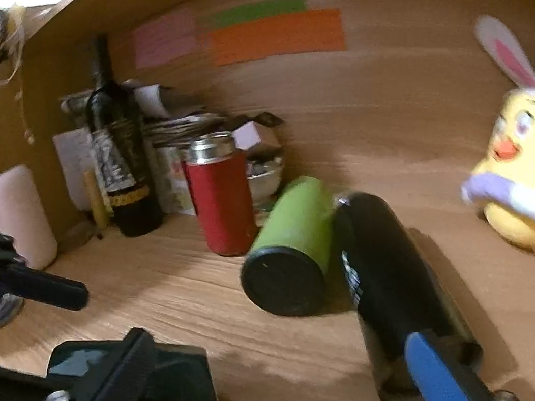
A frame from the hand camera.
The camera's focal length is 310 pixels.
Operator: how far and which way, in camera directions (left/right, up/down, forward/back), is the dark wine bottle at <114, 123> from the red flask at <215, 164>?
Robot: left: 6.1 in, up: 3.2 in and forward: 2.1 in
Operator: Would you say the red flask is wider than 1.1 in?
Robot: yes
